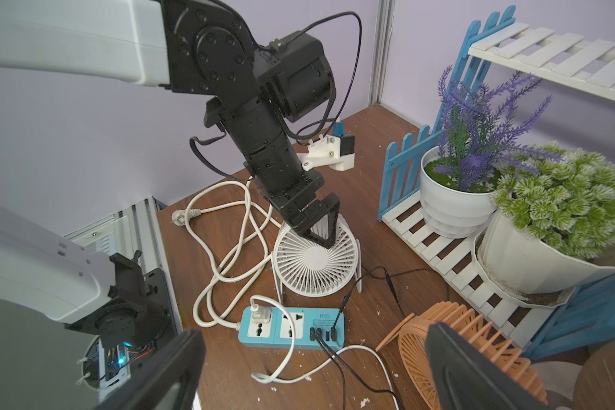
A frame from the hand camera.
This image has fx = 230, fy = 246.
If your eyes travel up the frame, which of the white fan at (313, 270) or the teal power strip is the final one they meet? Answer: The white fan
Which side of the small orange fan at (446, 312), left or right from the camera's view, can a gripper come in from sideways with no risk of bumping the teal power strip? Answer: Right
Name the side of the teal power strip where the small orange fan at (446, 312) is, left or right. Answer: Right
